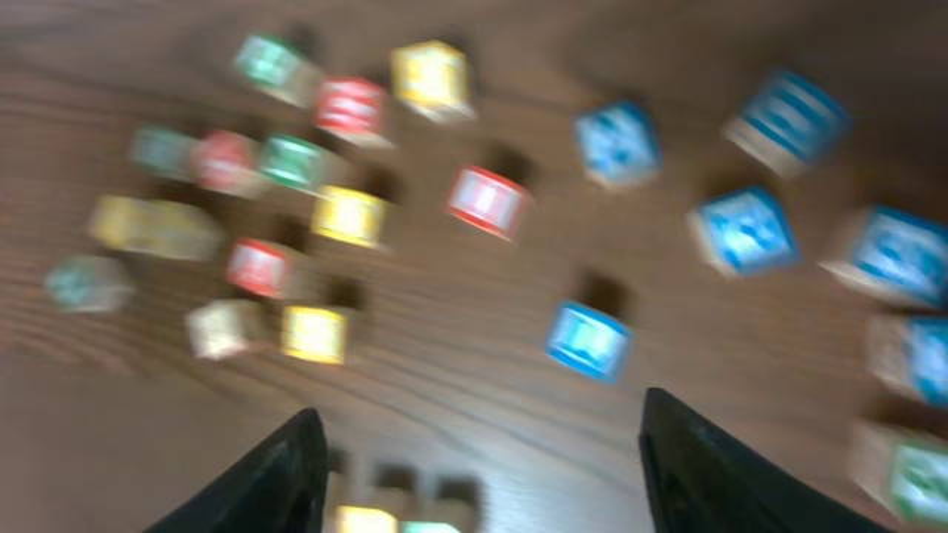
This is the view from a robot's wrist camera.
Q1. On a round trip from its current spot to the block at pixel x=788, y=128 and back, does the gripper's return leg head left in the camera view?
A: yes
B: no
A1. A

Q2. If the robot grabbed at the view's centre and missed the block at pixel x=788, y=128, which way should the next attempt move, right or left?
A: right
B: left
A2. A

